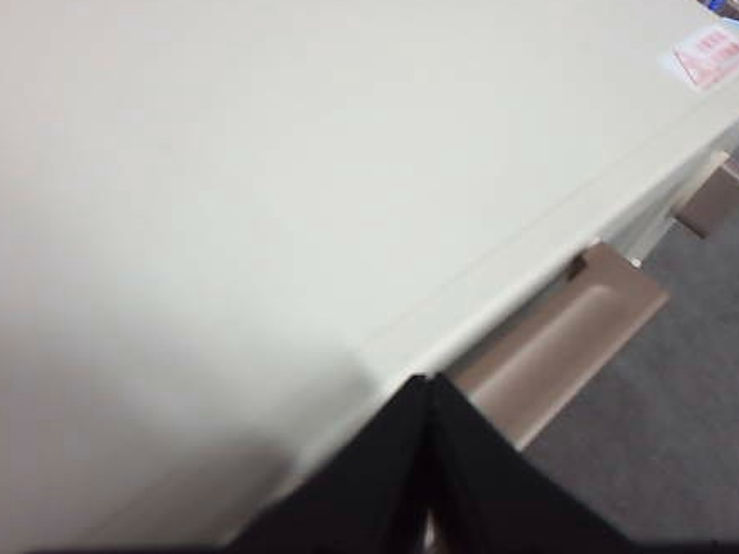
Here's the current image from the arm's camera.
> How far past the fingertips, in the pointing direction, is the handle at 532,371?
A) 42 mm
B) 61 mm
B
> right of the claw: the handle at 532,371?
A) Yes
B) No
A
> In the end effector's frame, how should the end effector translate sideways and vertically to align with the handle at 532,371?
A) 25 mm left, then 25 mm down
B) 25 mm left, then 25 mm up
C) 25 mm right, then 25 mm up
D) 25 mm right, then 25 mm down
D
